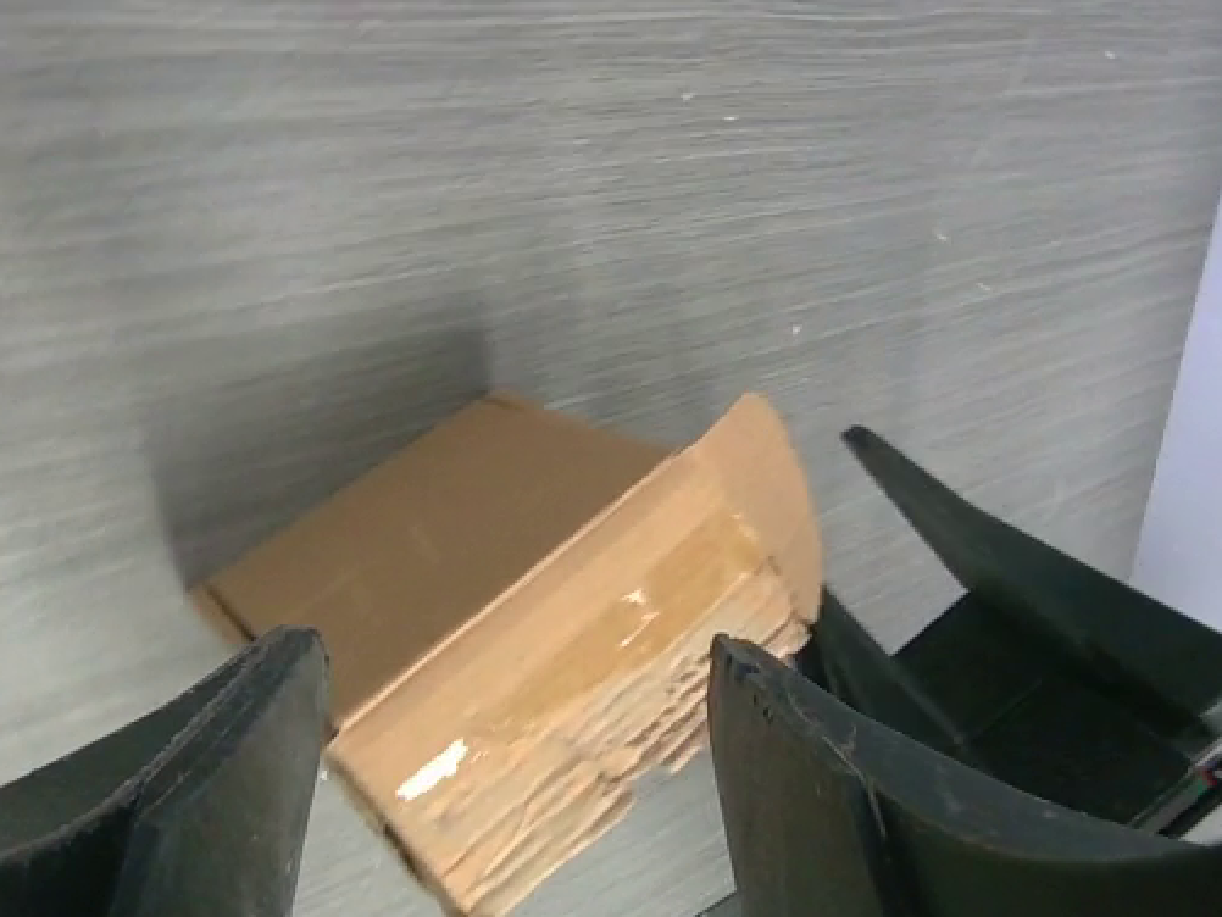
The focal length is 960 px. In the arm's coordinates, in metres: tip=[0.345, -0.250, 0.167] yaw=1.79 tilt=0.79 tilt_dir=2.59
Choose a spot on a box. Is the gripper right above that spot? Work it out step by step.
Box: at (520, 588)
Spot straight below the gripper: (207, 447)
Gap right in the picture ≈ 0.035 m
Gap up in the picture ≈ -0.015 m
Picture right, in the arm's axes = (cos(yaw), sin(yaw)) = (cos(1.79), sin(1.79)) = (-0.217, 0.976)
Picture up, in the arm's axes = (-sin(yaw), cos(yaw)) = (-0.976, -0.217)
Move = gap right × picture right + gap up × picture up = 0.035 × (-0.217, 0.976) + (-0.015) × (-0.976, -0.217) = (0.007, 0.037) m
New position = tip + move = (0.345, -0.250) + (0.007, 0.037) = (0.352, -0.213) m
Length of the move = √(0.007² + 0.037²) = 0.038 m
Lined up (within 0.02 m)? 0.038 ≥ 0.02, so no
